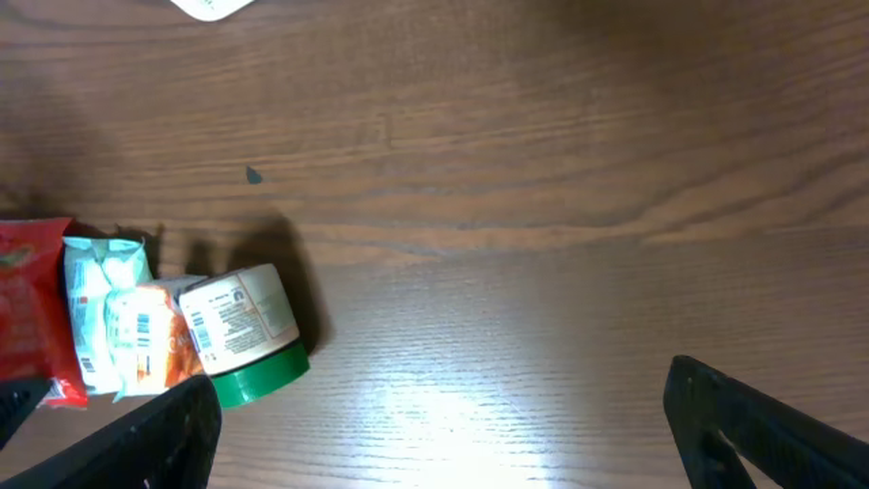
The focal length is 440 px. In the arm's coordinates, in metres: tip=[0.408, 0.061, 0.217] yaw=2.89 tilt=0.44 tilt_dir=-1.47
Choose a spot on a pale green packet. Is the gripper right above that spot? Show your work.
Pale green packet: pixel (103, 262)
Going straight down, the gripper lands at: (483, 287)
Error right in the picture ≈ -0.293 m
Error up in the picture ≈ 0.014 m
Picture right, in the arm's axes = (cos(yaw), sin(yaw)) = (cos(2.89), sin(2.89)) = (-0.969, 0.249)
Picture up, in the arm's axes = (-sin(yaw), cos(yaw)) = (-0.249, -0.969)
Move = error right · picture right + error up · picture up = -0.293 · (-0.969, 0.249) + 0.014 · (-0.249, -0.969) = (0.280, -0.087) m
Target = tip + move = (0.408, 0.061) + (0.280, -0.087) = (0.688, -0.026) m
Distance to move = √(0.280² + (-0.087)²) = 0.293 m
Lined up (within 0.02 m)? 0.293 ≥ 0.02, so no
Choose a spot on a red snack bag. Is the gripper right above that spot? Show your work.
Red snack bag: pixel (37, 352)
Going straight down, the gripper lands at: (483, 287)
Error right in the picture ≈ -0.353 m
Error up in the picture ≈ -0.059 m
Picture right, in the arm's axes = (cos(yaw), sin(yaw)) = (cos(2.89), sin(2.89)) = (-0.969, 0.249)
Picture up, in the arm's axes = (-sin(yaw), cos(yaw)) = (-0.249, -0.969)
Move = error right · picture right + error up · picture up = -0.353 · (-0.969, 0.249) + (-0.059) · (-0.249, -0.969) = (0.357, -0.031) m
Target = tip + move = (0.408, 0.061) + (0.357, -0.031) = (0.765, 0.030) m
Distance to move = √(0.357² + (-0.031)²) = 0.358 m
Lined up (within 0.02 m)? 0.358 ≥ 0.02, so no
